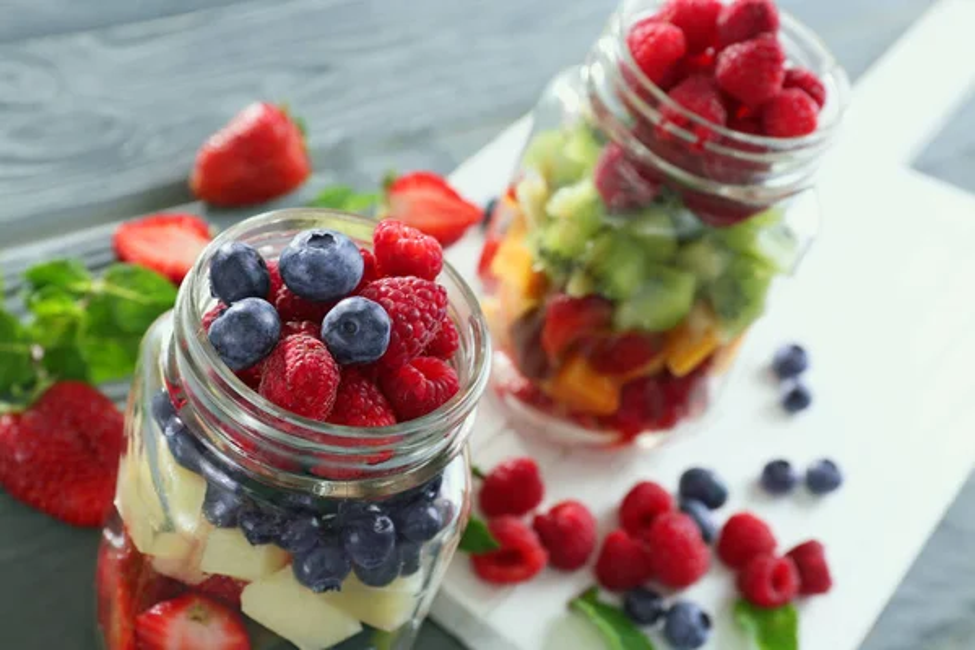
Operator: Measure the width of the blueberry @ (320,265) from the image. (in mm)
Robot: around 17 millimeters
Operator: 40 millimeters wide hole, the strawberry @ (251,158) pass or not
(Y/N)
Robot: Y
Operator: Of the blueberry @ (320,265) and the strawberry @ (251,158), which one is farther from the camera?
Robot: the strawberry
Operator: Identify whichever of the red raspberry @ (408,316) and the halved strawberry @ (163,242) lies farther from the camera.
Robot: the halved strawberry
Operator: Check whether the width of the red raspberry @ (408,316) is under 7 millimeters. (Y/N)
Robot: N
